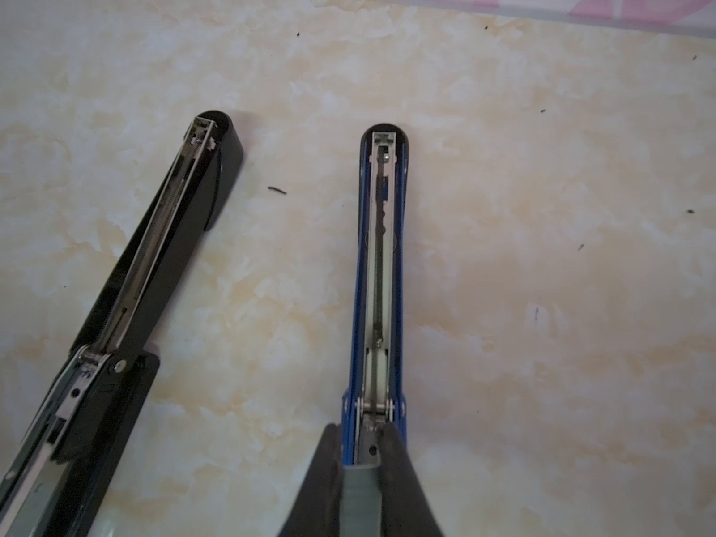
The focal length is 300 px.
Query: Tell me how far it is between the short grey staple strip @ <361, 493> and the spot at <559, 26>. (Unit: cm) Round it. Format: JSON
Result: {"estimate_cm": 31}
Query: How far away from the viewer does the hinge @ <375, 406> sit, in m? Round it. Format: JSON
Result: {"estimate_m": 0.13}
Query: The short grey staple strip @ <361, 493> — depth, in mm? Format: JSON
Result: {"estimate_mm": 74}
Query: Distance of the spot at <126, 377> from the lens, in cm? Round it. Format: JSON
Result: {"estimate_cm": 15}
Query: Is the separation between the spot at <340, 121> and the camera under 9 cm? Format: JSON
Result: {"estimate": false}
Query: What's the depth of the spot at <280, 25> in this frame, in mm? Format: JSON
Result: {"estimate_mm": 242}
